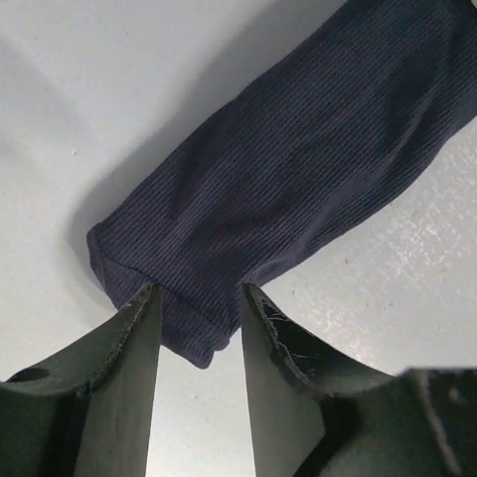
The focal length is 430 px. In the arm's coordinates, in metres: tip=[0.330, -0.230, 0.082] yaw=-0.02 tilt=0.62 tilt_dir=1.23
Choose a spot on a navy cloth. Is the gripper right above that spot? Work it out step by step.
Navy cloth: at (310, 151)
Where the gripper would land: (176, 251)
Offset right in the picture ≈ 0.061 m
Offset up in the picture ≈ 0.043 m
Picture right, in the arm's axes = (cos(yaw), sin(yaw)) = (cos(-0.02), sin(-0.02)) = (1.000, -0.020)
Picture up, in the arm's axes = (-sin(yaw), cos(yaw)) = (0.020, 1.000)
Move = offset right × picture right + offset up × picture up = 0.061 × (1.000, -0.020) + 0.043 × (0.020, 1.000) = (0.062, 0.042) m
Goal = tip + move = (0.330, -0.230) + (0.062, 0.042) = (0.392, -0.188) m
Length of the move = √(0.062² + 0.042²) = 0.075 m
Lined up (within 0.02 m)? 0.075 ≥ 0.02, so no
